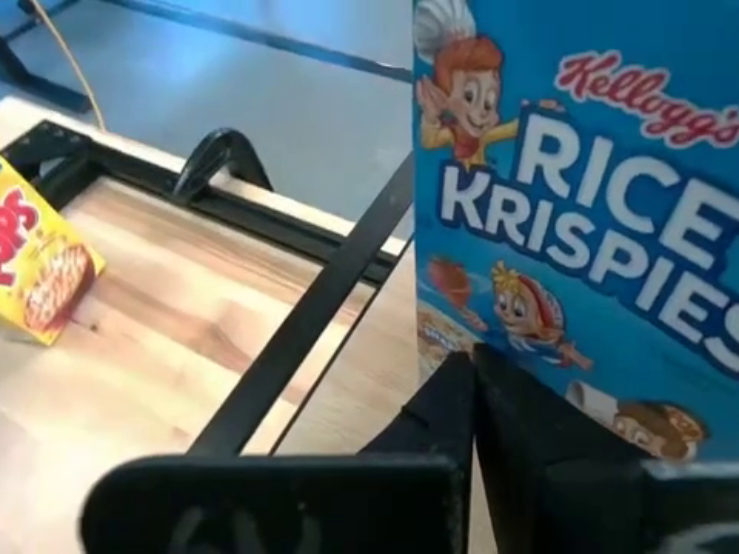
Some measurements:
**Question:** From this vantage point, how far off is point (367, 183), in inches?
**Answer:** Approximately 62.4 in.

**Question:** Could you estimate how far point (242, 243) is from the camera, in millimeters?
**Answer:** I'd say 401 mm.

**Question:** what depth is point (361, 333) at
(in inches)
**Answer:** 6.6 in.

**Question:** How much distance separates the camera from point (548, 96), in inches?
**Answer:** Its depth is about 2.6 in.

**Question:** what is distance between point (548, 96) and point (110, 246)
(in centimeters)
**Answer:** Looks like 42.0 cm.

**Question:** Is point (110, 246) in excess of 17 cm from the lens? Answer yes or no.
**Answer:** yes

